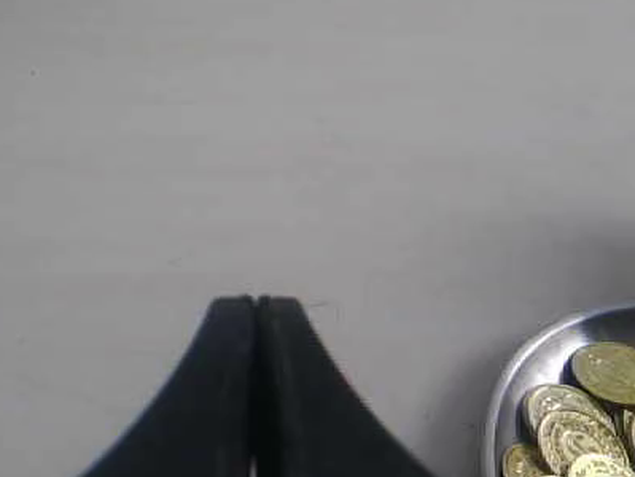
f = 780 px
Distance of the spot at (186, 247) from the lens? A rough figure will do.
Its depth is about 403 millimetres.

How far away does the spot at (199, 131) sit from the point where this was shot? A rough figure will do.
I'd estimate 483 millimetres.

What distance separates the spot at (118, 259) from the camera? A rough figure will do.
393 millimetres, roughly.

